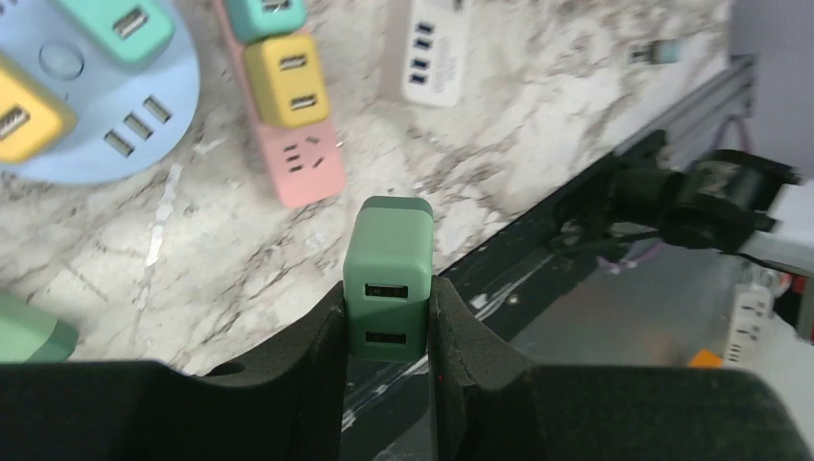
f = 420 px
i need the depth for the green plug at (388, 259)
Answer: 11.8 cm
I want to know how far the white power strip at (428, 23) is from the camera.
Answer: 26.7 cm
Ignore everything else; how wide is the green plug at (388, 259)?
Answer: 2.5 cm
